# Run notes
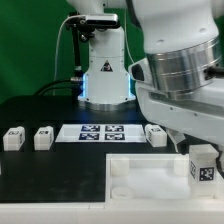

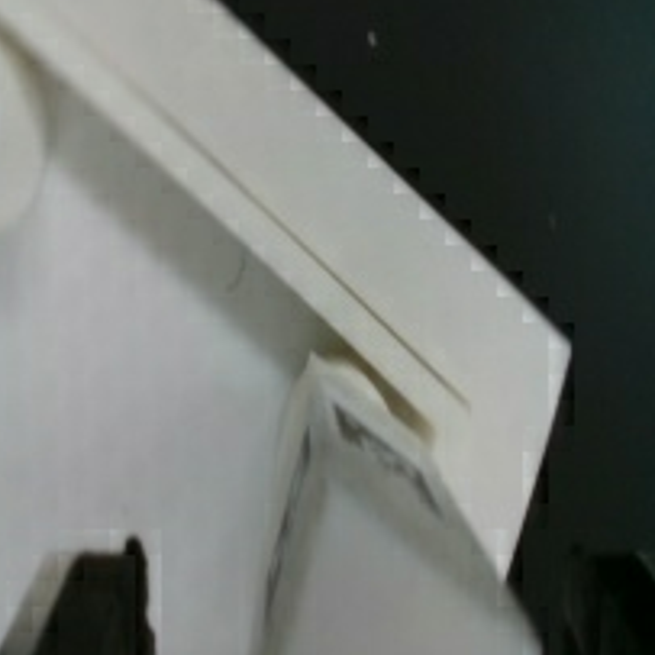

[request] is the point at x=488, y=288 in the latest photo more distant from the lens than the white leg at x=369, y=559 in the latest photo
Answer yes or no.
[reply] Yes.
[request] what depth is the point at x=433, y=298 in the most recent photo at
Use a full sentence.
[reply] Along the camera's viewing axis, the point at x=433, y=298 in the most recent photo is 0.131 m out.
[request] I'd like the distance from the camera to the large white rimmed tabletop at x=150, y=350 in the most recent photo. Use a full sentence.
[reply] The camera is separated from the large white rimmed tabletop at x=150, y=350 in the most recent photo by 0.153 m.
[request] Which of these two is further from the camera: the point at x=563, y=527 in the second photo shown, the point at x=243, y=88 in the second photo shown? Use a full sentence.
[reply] Of the point at x=563, y=527 in the second photo shown and the point at x=243, y=88 in the second photo shown, the more distant from the viewpoint is the point at x=563, y=527 in the second photo shown.
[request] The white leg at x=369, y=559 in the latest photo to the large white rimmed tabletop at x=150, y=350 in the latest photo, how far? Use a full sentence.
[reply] The direct distance between the white leg at x=369, y=559 in the latest photo and the large white rimmed tabletop at x=150, y=350 in the latest photo works out to 0.105 m.
